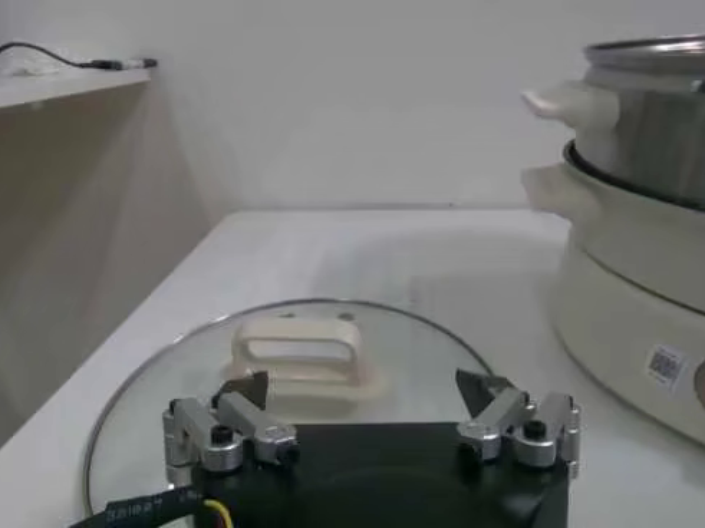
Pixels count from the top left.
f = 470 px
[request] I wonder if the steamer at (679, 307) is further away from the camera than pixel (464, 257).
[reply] no
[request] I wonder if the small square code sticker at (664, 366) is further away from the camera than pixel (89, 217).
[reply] no
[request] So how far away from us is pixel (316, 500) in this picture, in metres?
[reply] 0.130 m
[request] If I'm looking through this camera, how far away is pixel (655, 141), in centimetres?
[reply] 25.4 cm
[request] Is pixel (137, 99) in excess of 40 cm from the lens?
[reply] yes
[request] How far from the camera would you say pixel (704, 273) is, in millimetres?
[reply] 249 mm
